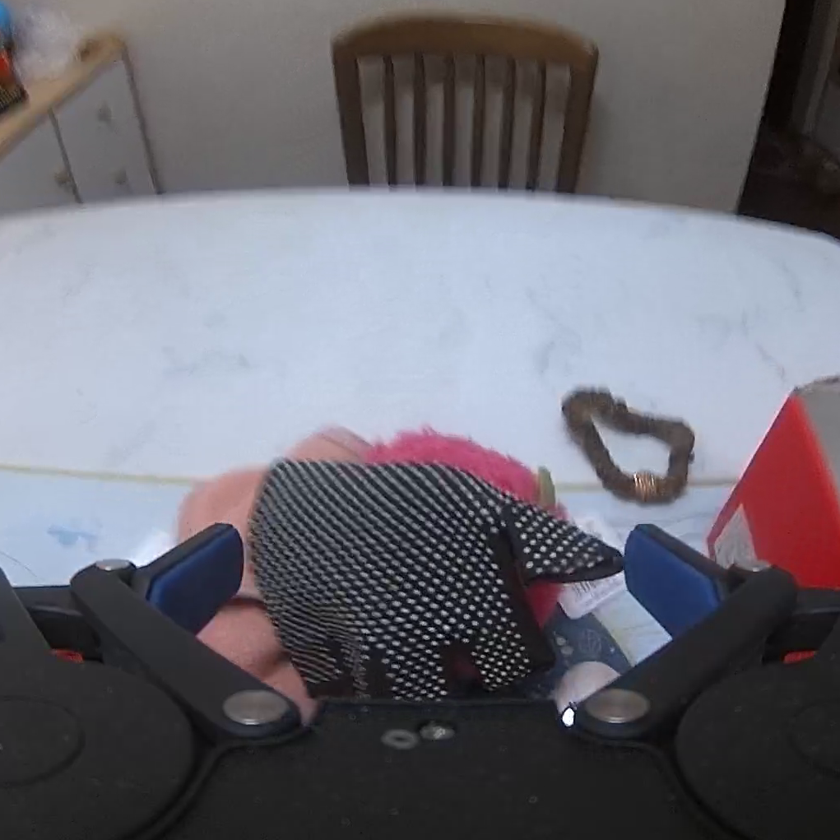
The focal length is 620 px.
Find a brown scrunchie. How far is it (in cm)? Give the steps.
Location: (586, 403)
Opposite edges: (566, 425), (687, 474)
Size in the image = √((687 − 566)² + (474 − 425)²) = 131 px
Physical size ≈ 7.1 cm
Depth = focal length × physical size / size in the image = 620 × 7.1 / 131 = 33.6 cm
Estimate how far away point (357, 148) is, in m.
1.029
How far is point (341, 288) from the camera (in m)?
0.423
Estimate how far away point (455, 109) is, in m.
1.015
